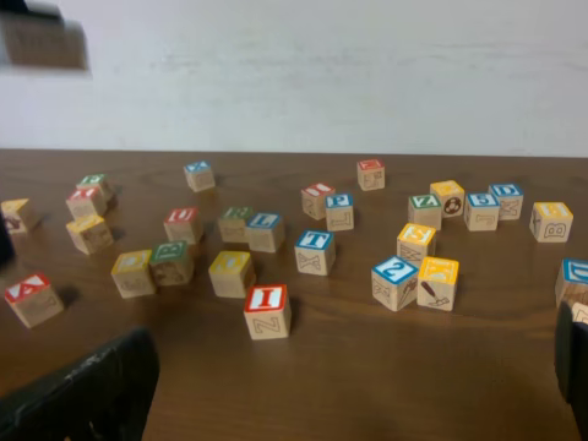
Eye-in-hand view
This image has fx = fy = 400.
Distance of the J-marked block at (582,282) from the lens (millimeters)? Digits only.
317
Before grasping the red-lettered block at (181,222), should you move the gripper right? (yes/no)
No.
To grab the J-marked block at (582,282), do I steer left or right?
right
